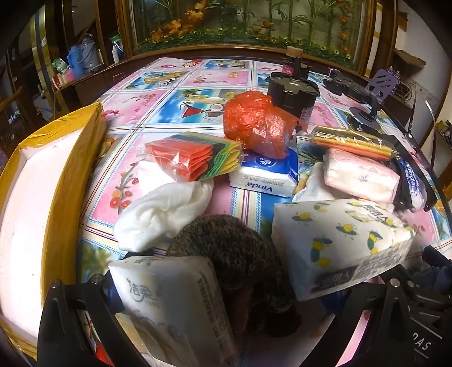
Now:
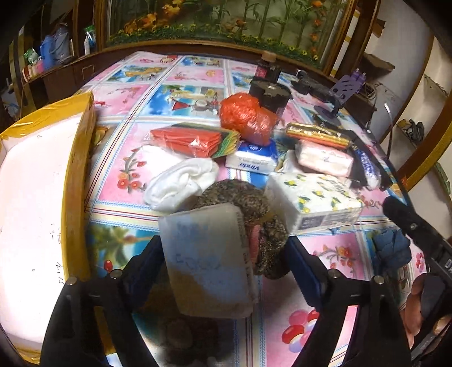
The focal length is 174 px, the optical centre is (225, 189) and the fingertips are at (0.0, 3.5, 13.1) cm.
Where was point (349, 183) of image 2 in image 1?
[392, 208]
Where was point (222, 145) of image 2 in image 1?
[215, 162]
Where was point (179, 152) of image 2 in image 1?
[167, 170]
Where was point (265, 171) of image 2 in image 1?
[281, 193]
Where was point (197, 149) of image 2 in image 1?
[177, 169]
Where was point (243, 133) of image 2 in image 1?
[249, 143]
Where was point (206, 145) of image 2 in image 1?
[188, 164]
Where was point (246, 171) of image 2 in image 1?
[257, 192]
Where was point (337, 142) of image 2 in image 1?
[378, 151]
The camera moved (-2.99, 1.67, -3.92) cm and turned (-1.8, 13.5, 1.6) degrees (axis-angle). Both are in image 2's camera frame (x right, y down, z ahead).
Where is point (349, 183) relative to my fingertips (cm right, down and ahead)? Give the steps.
In image 1: (392, 208)
Lens distortion: too large to triangulate
Depth by eye ≈ 15.2 cm
Right of the camera ≈ 13.3 cm
Down from the camera ≈ -0.7 cm
From the fingertips = (right, down, depth) − fingertips = (13.3, -0.7, 15.2) − (0.0, 3.5, 13.1) = (13.3, -4.2, 2.1) cm
If I closed now, would that point be between the fingertips? no
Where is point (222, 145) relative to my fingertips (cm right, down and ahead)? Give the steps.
In image 1: (215, 162)
Lens distortion: small
Corrected for the turn = (215, 162) rotated by (1.8, -13.5, -1.6) degrees = (171, 156)
Shift in x = 171 − 222 = -51 px
Pixels from centre = 171 − 225 = -54 px
Depth = (focal length × move right − pixels from centre × move ahead) ÷ shift = (174 × (-2.99) − (-54) × (-3.92)) ÷ (-51) = (-520.26 − 211.68) ÷ (-51) = -731.94 ÷ (-51) = 14.4 cm
Right of the camera = (x − centre x) × depth ÷ focal length = (222 − 225) × 14.4 ÷ 174 = -0.2 cm
Down from the camera = (y − centre y) × depth ÷ focal length = (145 − 189) × 14.4 ÷ 174 = -3.6 cm
From the fingertips = (right, down, depth) − fingertips = (-0.2, -3.6, 14.4) − (0.0, 3.5, 13.1) = (-0.2, -7.1, 1.3) cm
If I closed now, would that point be between the fingertips? no
